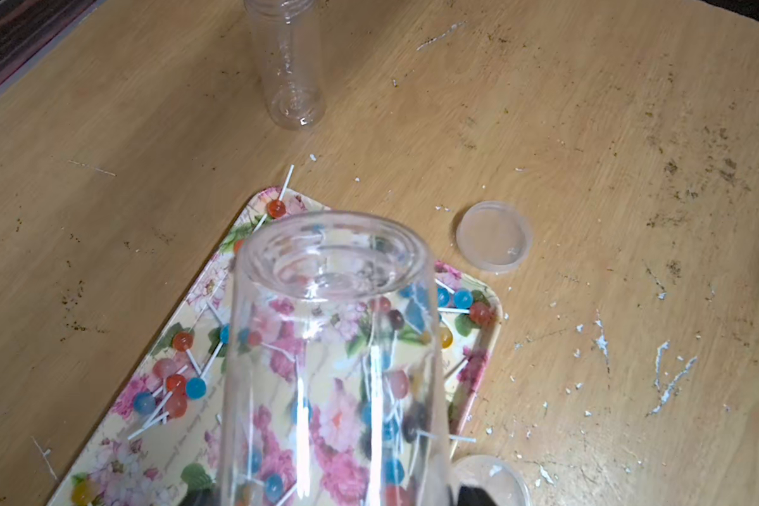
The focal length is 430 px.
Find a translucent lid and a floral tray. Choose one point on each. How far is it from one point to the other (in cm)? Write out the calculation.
Translucent lid: at (492, 229), depth ≈ 34.3 cm
Floral tray: at (129, 477), depth ≈ 28.0 cm
Offset in the image plane ≈ 30.7 cm
Depth offset = 34.3 - 28.0 = 6.3 cm
Total distance = sqrt(offset in the image plane^2 + depth offset^2) = sqrt(30.7^2 + 6.3^2) = 31.3 cm
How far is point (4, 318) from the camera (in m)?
0.33
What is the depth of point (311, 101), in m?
0.37
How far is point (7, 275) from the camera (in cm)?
34.5
